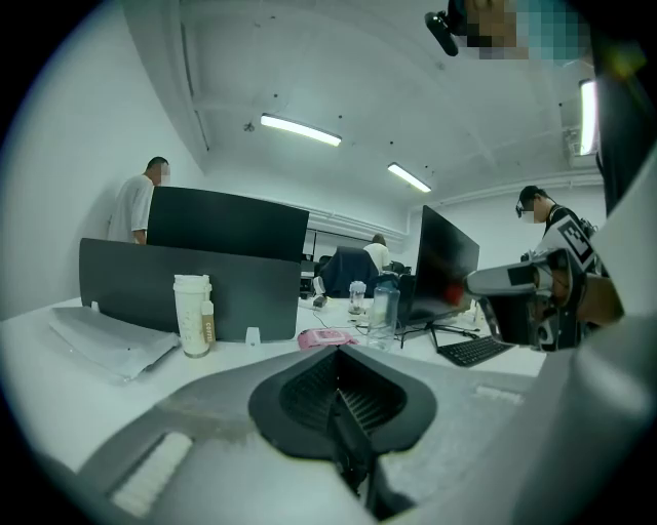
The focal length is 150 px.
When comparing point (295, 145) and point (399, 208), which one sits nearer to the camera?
point (295, 145)

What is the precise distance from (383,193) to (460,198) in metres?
1.893

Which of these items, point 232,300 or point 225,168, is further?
point 225,168

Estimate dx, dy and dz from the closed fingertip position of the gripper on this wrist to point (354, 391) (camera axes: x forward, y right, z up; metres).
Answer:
(-0.026, 0.007, -0.029)

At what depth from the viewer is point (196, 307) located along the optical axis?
0.265 meters

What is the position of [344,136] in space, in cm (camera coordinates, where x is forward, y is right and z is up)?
(232.1, 23.4, 231.9)

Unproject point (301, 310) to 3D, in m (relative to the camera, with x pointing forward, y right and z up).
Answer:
(0.767, -0.154, -0.232)

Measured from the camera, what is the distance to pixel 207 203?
1.418ft

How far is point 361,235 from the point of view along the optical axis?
12.161ft

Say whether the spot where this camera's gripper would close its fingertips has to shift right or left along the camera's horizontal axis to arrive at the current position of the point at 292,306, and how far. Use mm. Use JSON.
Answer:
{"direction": "left", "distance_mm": 121}

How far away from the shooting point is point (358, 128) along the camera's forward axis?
2108 mm

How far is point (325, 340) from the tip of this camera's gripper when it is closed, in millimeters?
354

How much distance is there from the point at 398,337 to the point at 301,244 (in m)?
0.531

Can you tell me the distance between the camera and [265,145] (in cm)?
254.5

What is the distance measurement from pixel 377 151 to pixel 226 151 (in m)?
3.126

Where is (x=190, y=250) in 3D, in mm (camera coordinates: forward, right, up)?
(318, -363, 37)

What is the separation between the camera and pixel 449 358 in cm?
37.3

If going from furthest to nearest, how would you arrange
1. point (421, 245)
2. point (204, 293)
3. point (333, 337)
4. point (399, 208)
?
point (399, 208)
point (333, 337)
point (421, 245)
point (204, 293)

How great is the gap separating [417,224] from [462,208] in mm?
1203

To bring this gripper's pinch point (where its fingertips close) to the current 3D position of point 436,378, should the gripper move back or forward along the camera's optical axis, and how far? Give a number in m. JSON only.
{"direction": "back", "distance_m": 0.058}

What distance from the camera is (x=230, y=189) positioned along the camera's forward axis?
2.588m

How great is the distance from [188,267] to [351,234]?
3541mm

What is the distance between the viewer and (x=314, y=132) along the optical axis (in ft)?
5.745

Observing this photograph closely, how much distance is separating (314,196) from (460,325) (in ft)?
10.814

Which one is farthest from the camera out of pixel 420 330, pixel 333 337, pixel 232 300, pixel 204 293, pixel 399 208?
pixel 399 208

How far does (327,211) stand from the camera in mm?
3001

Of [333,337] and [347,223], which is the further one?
[347,223]
